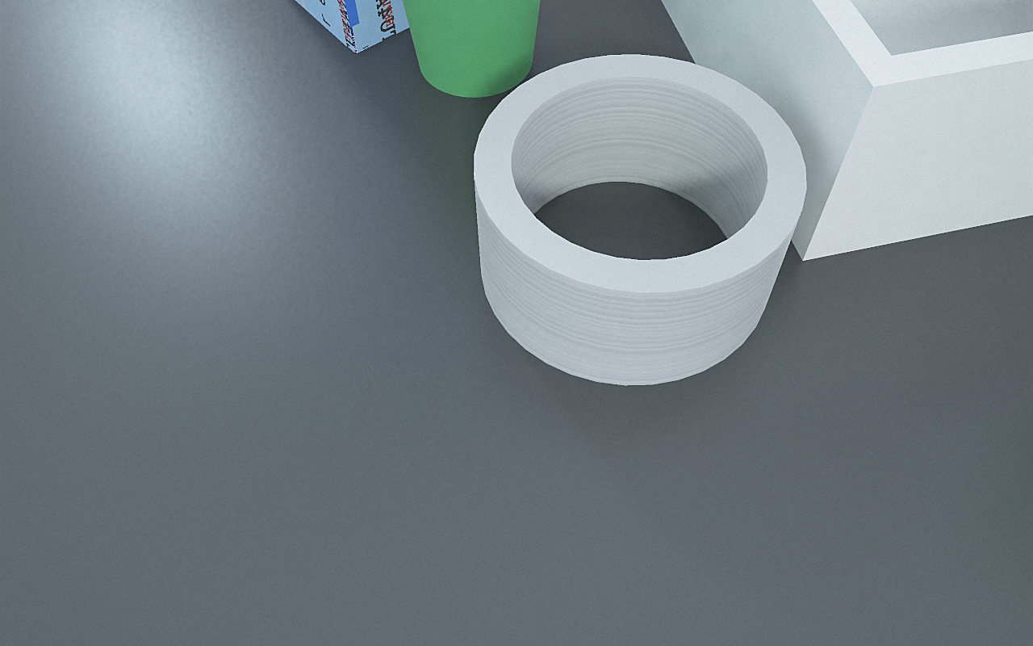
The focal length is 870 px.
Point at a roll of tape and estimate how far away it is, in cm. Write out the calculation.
Position in the image: (647, 144)
Edge pixels: (635, 54), (647, 385)
Apparent size = √((647 − 635)² + (385 − 54)²) = 331 px
Physical size ≈ 10.9 cm
Depth = focal length × physical size / apparent size = 870 × 10.9 / 331 = 28.6 cm
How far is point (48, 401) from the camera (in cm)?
27.1
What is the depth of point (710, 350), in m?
0.265
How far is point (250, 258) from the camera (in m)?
0.302
